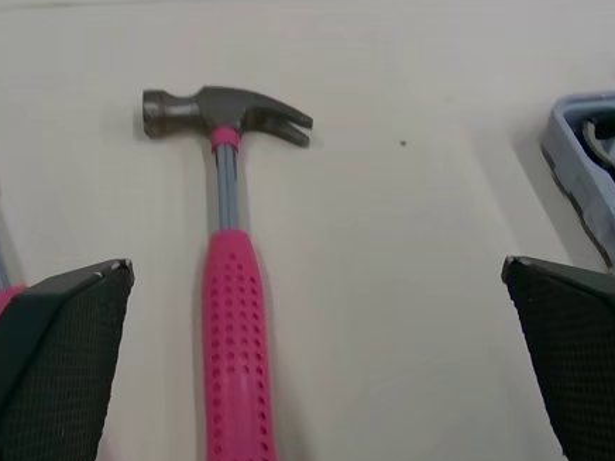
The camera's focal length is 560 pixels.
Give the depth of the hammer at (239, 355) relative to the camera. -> 6.9 inches
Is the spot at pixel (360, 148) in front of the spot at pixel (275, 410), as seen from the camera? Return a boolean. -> False
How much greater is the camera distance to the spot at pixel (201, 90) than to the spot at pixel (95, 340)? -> 6.3 inches
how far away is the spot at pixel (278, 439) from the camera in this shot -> 6.7 inches
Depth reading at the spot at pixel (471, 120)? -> 10.2 inches
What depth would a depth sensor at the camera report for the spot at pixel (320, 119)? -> 10.0 inches
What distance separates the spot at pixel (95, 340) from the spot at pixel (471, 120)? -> 8.5 inches
